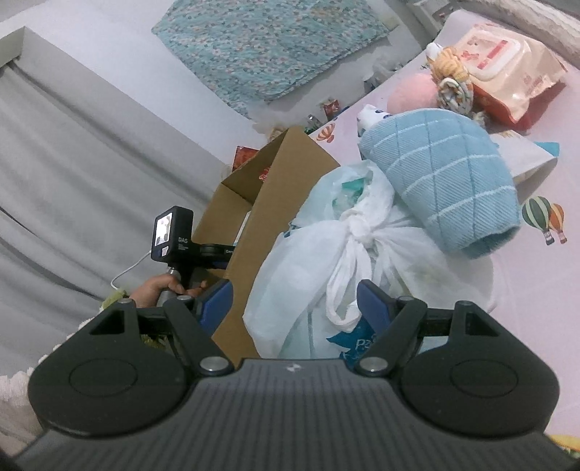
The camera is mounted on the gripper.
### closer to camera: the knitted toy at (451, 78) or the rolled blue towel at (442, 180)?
The nearer one is the rolled blue towel.

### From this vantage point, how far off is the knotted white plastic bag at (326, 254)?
That's 213 mm.

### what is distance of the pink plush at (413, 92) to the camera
Looks like 313 mm.

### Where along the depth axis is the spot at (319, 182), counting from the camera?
312 mm from the camera.

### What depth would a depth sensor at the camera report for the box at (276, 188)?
Somewhere near 390 mm.

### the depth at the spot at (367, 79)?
1721 mm from the camera.

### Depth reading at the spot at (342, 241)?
That's 209 mm.

